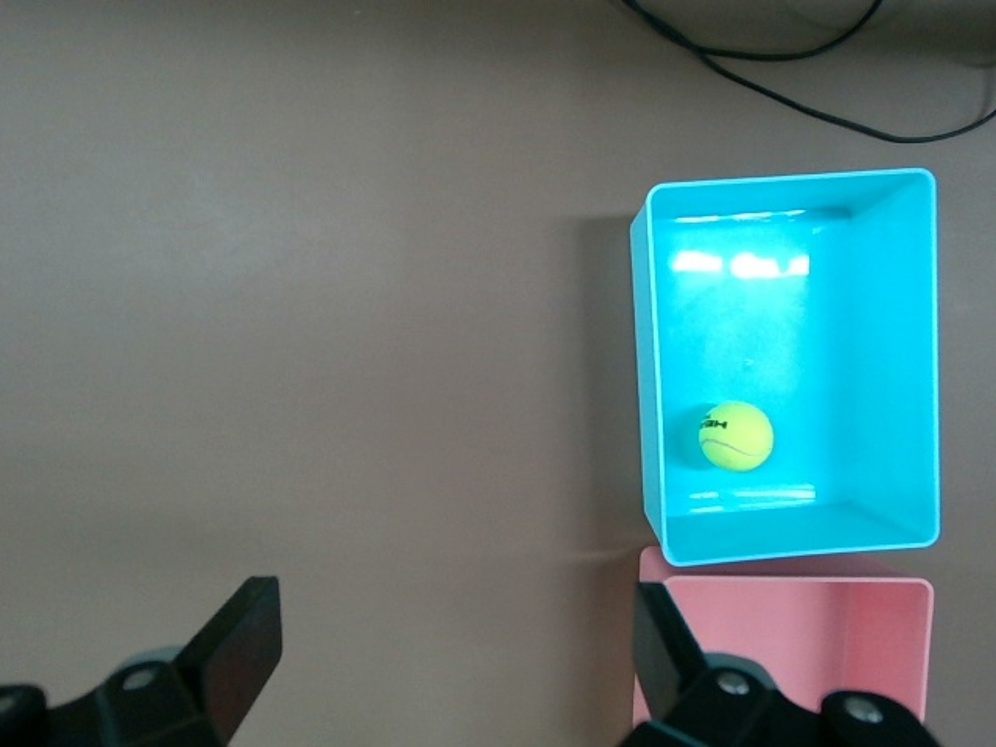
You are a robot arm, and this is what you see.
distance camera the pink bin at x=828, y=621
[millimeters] Looks like 607 millimeters.
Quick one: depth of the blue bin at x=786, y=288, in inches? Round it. I'd say 23 inches.
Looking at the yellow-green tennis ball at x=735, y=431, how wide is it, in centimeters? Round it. roughly 6 centimeters
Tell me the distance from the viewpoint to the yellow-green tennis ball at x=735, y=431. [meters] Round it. Around 0.54 meters.
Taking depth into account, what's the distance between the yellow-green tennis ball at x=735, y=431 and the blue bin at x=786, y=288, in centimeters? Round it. The distance is about 16 centimeters.
